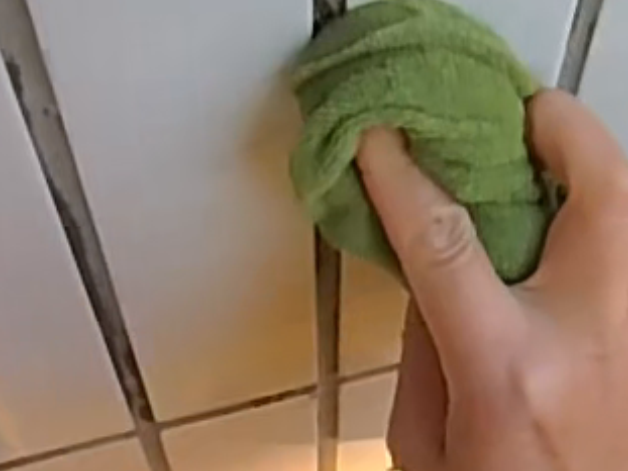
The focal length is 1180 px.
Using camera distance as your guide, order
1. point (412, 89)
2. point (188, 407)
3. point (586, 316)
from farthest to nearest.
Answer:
point (188, 407) > point (586, 316) > point (412, 89)

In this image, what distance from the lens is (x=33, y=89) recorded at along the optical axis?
275 millimetres

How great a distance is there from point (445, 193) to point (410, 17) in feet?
0.145

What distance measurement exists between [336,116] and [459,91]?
0.093 feet

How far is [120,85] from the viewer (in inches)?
11.72

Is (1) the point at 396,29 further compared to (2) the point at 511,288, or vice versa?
(2) the point at 511,288

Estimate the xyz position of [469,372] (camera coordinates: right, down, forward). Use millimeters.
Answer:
(38, 34, 289)

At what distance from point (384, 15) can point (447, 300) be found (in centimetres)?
7.1

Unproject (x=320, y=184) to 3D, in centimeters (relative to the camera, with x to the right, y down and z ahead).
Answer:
(0.2, -1.2, 28.0)

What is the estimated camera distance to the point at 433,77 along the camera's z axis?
26.0 centimetres

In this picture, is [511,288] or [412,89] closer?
[412,89]

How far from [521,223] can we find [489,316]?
0.025 metres

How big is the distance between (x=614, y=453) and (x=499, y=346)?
44mm

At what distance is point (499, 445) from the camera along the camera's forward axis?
0.290 meters

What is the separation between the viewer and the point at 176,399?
0.432 meters

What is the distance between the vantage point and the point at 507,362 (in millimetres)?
286

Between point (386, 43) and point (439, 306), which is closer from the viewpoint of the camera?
point (386, 43)

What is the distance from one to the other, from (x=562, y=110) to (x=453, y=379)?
72mm

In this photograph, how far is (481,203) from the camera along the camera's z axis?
0.932 ft

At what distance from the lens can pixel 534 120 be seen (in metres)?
0.291

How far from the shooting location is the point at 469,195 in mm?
281

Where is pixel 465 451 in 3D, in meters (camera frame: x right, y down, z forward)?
(0.038, 0.054, 0.297)

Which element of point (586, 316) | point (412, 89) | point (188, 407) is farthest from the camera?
point (188, 407)
